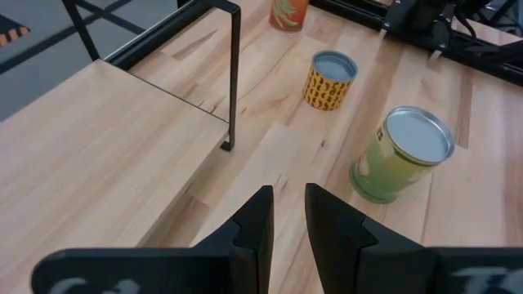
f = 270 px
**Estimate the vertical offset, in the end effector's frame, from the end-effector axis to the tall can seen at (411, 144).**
down by 0.024 m

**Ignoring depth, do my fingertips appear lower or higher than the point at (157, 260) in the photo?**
higher

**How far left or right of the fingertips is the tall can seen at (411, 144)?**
right by 0.128 m

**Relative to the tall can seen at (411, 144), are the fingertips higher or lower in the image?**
lower

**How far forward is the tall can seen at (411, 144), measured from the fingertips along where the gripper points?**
0.139 m

